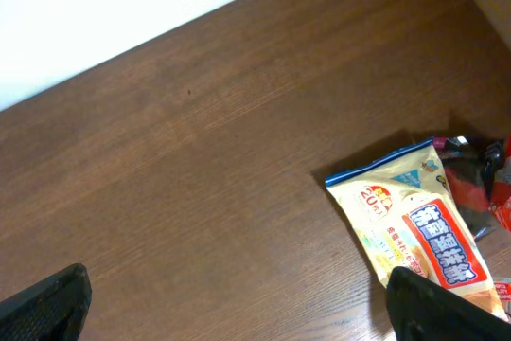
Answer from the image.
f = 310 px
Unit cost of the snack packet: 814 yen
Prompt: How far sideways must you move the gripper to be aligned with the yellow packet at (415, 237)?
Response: 192 mm to the right

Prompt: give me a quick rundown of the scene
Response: The view looks down on a brown surface with a pale packet carrying Japanese text at the right. Shiny dark and red wrapped items sit beside it at the right edge, and a white area fills the top-left corner. Two black gripper fingers show at the bottom corners.

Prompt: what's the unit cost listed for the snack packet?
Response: The listed unit cost is 814 yen.

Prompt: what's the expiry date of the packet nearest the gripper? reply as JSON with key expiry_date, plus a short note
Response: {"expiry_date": null, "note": "can't tell, no readable date in the photo"}

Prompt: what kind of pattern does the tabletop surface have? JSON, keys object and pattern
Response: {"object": "tabletop", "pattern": "wood grain"}

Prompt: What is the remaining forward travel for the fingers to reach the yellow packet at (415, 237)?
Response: About 199 mm

